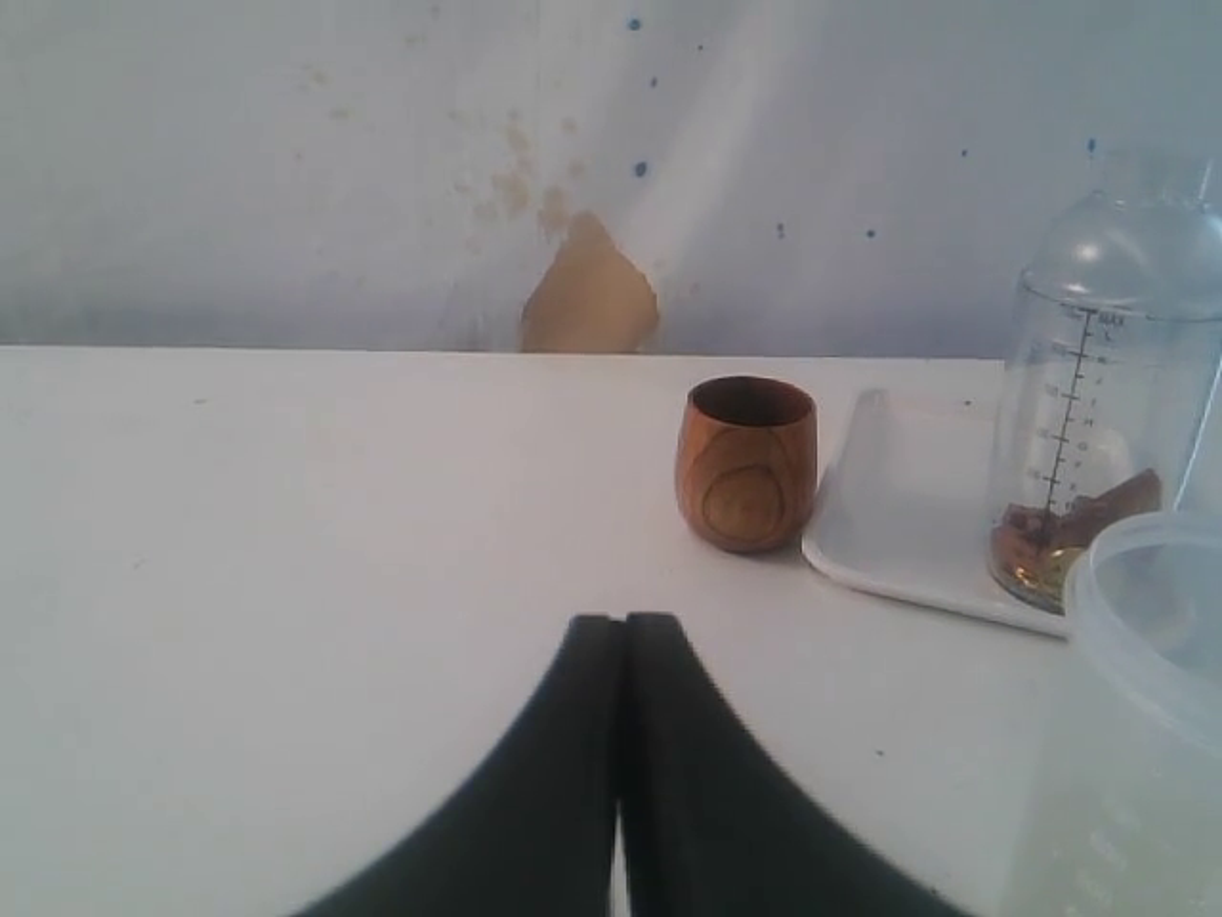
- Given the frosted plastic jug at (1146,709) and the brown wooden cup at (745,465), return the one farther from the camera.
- My answer is the brown wooden cup.
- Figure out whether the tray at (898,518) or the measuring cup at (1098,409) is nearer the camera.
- The closer one is the measuring cup.
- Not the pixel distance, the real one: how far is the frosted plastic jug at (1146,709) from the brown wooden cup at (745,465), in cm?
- Roughly 21.1 centimetres in a straight line.
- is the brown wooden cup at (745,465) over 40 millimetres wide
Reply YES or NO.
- YES
